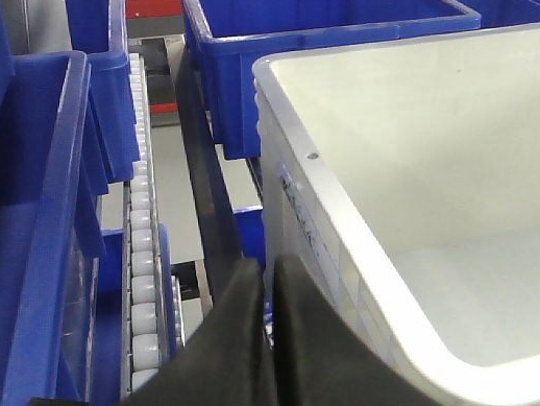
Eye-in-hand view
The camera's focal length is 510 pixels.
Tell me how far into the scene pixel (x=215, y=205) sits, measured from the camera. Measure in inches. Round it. 22
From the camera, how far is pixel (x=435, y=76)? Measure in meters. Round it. 0.42
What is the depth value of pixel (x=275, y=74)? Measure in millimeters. 382
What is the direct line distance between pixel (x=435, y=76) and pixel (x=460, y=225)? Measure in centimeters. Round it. 17
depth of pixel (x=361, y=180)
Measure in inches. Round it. 18
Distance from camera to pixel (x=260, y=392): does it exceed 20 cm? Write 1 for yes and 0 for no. 1
